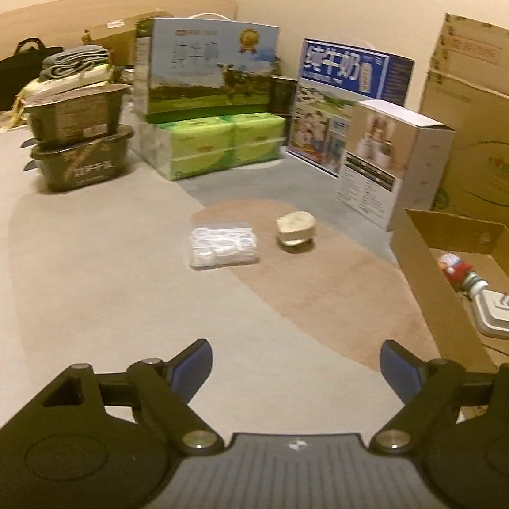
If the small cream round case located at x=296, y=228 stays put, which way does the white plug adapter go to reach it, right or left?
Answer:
left
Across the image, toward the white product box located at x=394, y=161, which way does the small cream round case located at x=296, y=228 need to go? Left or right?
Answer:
right
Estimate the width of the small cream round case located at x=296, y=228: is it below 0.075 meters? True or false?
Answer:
true
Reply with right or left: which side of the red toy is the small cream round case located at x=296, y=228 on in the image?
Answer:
left
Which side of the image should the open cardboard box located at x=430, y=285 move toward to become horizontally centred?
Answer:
left
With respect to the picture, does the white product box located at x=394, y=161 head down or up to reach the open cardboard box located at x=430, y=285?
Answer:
down
